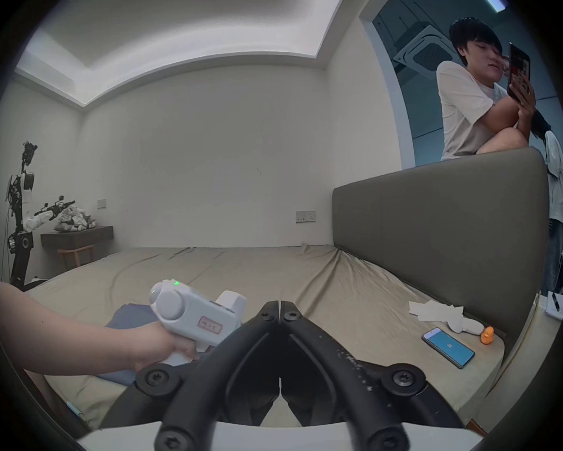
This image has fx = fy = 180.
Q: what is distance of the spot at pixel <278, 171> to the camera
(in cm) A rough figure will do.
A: 145 cm
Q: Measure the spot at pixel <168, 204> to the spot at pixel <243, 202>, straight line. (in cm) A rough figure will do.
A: 69 cm
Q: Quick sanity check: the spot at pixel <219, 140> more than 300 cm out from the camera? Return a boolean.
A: false
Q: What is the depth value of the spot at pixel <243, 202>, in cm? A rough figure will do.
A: 145 cm
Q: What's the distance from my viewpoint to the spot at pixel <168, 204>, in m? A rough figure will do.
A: 1.38 m
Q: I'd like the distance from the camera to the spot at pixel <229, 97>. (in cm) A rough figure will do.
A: 133 cm
